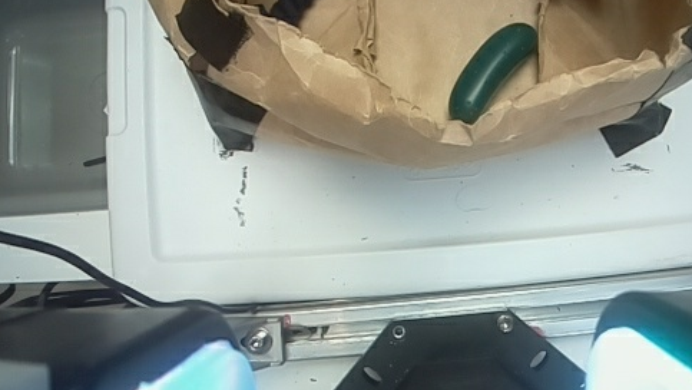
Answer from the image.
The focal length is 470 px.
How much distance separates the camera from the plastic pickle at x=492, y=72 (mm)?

266 millimetres

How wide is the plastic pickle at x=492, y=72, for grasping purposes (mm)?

24 millimetres

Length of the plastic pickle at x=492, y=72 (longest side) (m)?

0.071 metres

